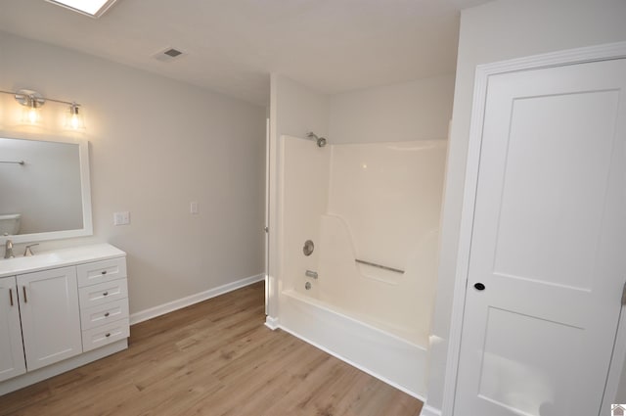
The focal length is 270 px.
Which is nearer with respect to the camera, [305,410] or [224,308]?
[305,410]

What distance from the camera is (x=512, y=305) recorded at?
1.43 m

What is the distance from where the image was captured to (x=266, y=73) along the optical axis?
2.48 metres

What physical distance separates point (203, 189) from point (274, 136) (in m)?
1.17

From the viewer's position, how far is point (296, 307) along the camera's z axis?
2.52 metres

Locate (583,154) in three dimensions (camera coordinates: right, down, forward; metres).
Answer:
(1.26, -0.25, 1.25)

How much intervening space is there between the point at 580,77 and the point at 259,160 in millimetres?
3114

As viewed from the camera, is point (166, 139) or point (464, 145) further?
point (166, 139)

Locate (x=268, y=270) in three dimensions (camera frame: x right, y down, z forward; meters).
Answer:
(-0.45, 0.64, 2.71)

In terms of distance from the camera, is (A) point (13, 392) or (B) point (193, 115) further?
(B) point (193, 115)

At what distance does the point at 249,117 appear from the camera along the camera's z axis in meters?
3.47

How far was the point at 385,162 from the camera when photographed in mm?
2766

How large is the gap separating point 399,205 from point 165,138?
2490mm

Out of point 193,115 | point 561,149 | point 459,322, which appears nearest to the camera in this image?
point 561,149

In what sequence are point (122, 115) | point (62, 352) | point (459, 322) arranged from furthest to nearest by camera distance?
1. point (122, 115)
2. point (62, 352)
3. point (459, 322)

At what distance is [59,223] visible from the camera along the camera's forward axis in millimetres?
2172

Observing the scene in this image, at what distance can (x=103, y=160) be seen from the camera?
2355 millimetres

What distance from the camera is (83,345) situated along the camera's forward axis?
2.01 metres

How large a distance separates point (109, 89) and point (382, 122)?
2582 millimetres

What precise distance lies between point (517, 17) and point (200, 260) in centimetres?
335

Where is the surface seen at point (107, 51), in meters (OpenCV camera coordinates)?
(-1.66, -1.26, 2.15)

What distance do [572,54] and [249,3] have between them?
162 centimetres

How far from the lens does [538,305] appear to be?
4.50 feet
